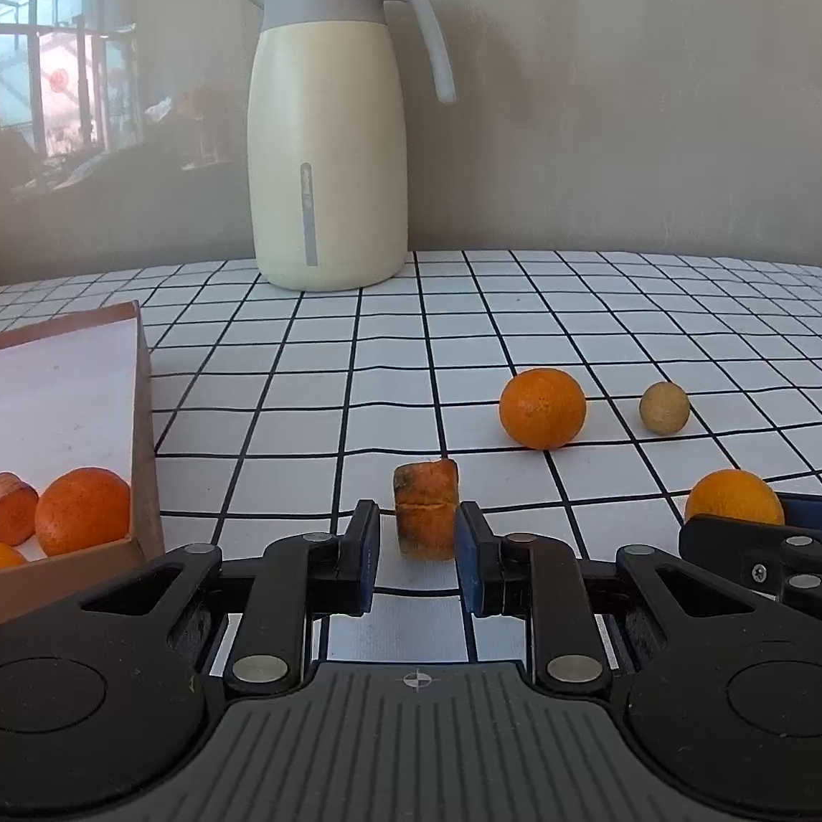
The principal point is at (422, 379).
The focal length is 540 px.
where is the tall cream jug relative to the camera? answer as x, y, z in metres, using x right, y down, z forward.

(-0.069, -0.201, 0.354)

